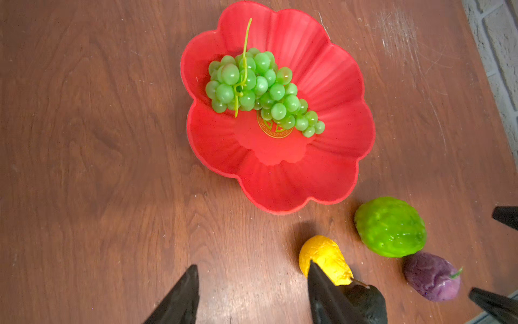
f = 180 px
<question>Is the bumpy green ball closer to the image's left edge than to its right edge?</question>
<answer>no</answer>
<question>Which direction in the camera image, right or left, would you advise sending the gripper so it ends up nearer the small yellow fruit near (321, 250)?</question>
<answer>right</answer>
